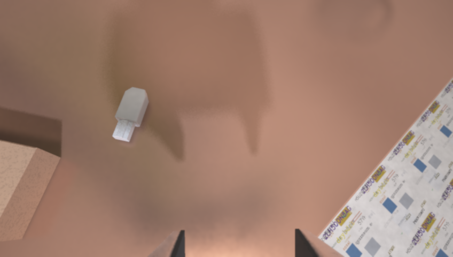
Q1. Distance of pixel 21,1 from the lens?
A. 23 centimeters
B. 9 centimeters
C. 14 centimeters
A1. A

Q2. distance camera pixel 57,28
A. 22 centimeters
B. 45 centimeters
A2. A

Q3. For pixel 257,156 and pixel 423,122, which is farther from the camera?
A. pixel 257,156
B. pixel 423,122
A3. B

